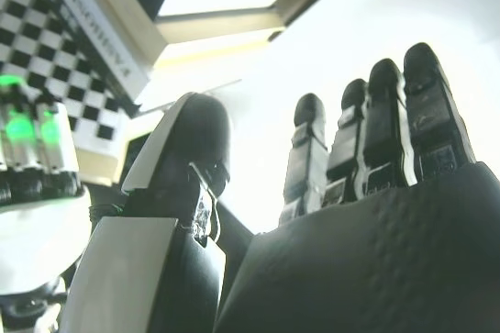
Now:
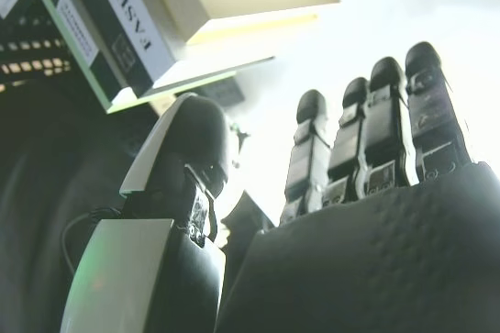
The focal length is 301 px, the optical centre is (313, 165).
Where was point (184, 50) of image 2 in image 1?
[153, 72]
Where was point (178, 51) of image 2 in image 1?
[149, 73]
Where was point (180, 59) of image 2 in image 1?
[151, 79]
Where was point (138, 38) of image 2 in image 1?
[119, 67]
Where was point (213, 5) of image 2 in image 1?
[171, 35]
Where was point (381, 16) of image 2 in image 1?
[330, 36]
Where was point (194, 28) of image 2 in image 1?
[159, 54]
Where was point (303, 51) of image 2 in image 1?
[270, 76]
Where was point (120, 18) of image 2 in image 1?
[102, 55]
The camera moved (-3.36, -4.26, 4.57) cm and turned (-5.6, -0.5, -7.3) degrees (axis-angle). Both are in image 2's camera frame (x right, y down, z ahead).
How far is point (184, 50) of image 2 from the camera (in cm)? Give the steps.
In image 1: (153, 72)
Lens distortion: small
Without the rotation = (153, 72) rotated by (5.6, 0.5, 7.3) degrees = (166, 19)
Disparity in y = 19 - 50 = -31 px
Pixels from centre = 19 - 165 = -146 px
Depth = (focal length × move down - pixels from centre × move ahead) / disparity = (301 × (-4.26) - (-146) × 4.57) / (-31) = (-1282.26 - (-667.22)) / (-31) = -615.04 / (-31) = 19.8 cm
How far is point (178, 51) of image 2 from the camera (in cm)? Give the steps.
In image 1: (149, 73)
Lens distortion: small
Without the rotation = (149, 73) rotated by (5.6, 0.5, 7.3) degrees = (161, 19)
Disparity in y = 19 - 51 = -32 px
Pixels from centre = 19 - 165 = -146 px
Depth = (focal length × move down - pixels from centre × move ahead) / disparity = (301 × (-4.26) - (-146) × 4.57) / (-32) = (-1282.26 - (-667.22)) / (-32) = -615.04 / (-32) = 19.2 cm
